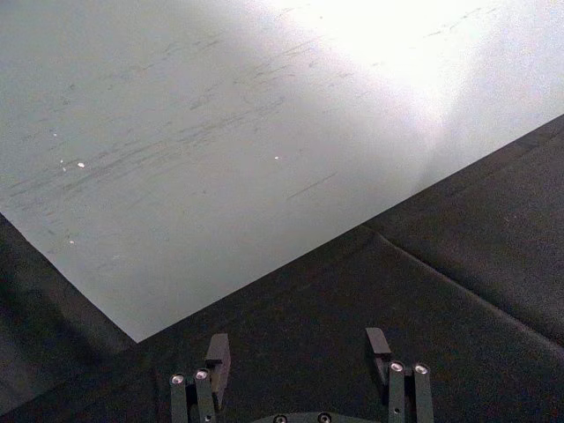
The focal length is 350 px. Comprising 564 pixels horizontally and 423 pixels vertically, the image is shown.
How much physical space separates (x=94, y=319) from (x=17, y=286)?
121 millimetres

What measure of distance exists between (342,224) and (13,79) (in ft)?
2.137

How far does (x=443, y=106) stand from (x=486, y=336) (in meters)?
0.663

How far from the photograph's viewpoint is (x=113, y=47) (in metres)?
0.551

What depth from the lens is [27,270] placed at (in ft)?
1.672

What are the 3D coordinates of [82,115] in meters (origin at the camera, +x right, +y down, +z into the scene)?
(-0.329, -0.150, 0.564)

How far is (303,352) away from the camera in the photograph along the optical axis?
0.303 meters

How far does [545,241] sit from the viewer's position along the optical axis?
1.016 ft

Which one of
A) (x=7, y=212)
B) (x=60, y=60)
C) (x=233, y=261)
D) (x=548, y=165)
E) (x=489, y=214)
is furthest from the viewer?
(x=233, y=261)

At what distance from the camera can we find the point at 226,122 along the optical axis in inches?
25.19

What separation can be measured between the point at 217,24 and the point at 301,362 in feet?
1.797

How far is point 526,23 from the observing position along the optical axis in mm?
792

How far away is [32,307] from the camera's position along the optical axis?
0.516 meters

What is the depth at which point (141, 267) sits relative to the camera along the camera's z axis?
669 mm

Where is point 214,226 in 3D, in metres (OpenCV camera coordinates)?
(-0.137, 0.041, 0.692)

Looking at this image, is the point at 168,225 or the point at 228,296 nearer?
the point at 228,296

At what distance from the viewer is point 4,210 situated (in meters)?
0.567

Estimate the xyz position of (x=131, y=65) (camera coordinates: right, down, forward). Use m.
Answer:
(-0.249, -0.231, 0.566)

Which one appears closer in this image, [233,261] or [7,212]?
[7,212]

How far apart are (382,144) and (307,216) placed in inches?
8.96

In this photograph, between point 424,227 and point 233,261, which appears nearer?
point 424,227

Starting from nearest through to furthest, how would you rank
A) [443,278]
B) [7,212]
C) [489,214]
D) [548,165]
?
1. [443,278]
2. [489,214]
3. [548,165]
4. [7,212]

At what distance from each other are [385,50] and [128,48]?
0.485 m
